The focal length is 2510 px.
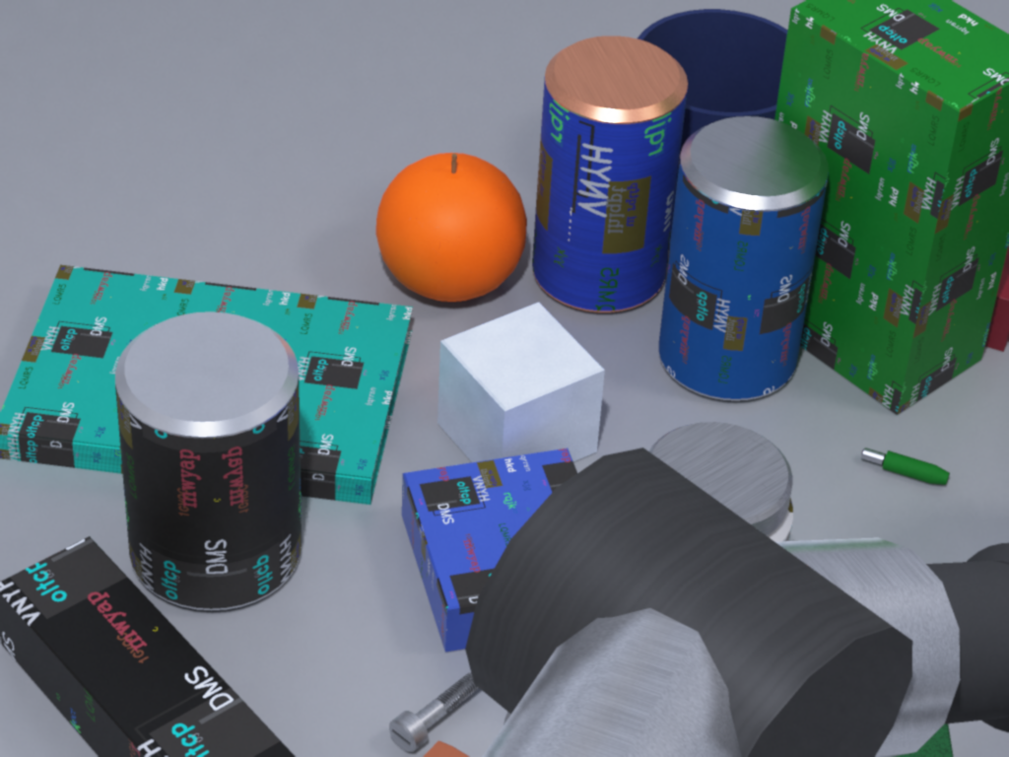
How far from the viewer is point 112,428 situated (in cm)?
112.0

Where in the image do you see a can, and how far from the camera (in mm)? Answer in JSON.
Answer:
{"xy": [607, 172], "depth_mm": 1154}

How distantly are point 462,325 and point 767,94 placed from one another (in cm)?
21.2

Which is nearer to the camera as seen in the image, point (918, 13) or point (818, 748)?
point (818, 748)

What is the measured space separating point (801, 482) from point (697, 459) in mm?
168

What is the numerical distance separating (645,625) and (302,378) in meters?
0.55

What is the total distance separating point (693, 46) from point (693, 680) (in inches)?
28.35

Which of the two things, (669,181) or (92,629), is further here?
(669,181)

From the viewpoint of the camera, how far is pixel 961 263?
113.2cm

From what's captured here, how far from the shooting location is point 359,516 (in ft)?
3.64

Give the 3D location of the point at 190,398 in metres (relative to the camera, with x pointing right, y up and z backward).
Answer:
(-0.125, -0.008, -1.000)

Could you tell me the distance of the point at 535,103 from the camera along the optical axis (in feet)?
4.40

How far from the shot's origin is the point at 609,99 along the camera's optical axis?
1140 millimetres

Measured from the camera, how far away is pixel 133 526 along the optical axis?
1.05 meters

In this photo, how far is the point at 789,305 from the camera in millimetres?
1139

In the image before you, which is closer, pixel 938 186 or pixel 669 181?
pixel 938 186

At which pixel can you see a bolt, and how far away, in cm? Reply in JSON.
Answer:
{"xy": [418, 723], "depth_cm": 100.6}

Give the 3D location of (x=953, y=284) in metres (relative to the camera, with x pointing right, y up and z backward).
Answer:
(0.203, 0.043, -1.137)

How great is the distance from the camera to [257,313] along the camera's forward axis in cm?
118.1
